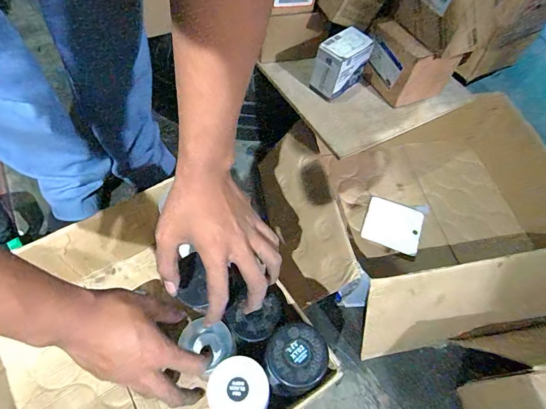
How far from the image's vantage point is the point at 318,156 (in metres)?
0.604

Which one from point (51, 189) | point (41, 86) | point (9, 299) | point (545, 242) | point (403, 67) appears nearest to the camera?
point (9, 299)

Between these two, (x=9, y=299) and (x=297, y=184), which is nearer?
(x=9, y=299)

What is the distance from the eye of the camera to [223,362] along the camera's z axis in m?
0.373

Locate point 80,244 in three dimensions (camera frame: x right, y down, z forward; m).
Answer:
(-0.270, 0.056, 0.491)

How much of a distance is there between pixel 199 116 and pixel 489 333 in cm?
56.2

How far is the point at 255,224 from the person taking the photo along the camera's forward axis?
0.373 m

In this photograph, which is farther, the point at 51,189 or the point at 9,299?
the point at 51,189

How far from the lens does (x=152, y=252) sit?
1.985 ft

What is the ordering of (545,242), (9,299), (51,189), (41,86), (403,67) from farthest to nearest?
(545,242) > (51,189) > (403,67) > (41,86) > (9,299)

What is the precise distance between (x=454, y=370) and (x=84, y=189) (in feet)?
2.213

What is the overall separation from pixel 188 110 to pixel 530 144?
0.693 metres

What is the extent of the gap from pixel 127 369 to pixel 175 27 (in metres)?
0.303

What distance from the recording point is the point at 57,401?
0.483 m

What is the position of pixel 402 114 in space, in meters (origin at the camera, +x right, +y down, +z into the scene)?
(0.217, -0.152, 0.587)

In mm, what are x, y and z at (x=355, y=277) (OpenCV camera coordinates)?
(116, 102, 493)

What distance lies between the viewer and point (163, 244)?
1.103ft

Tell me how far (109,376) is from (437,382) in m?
0.476

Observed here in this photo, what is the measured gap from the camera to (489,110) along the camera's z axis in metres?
0.770

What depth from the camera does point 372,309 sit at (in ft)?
1.684

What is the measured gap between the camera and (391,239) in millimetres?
647

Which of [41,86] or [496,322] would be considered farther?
[496,322]
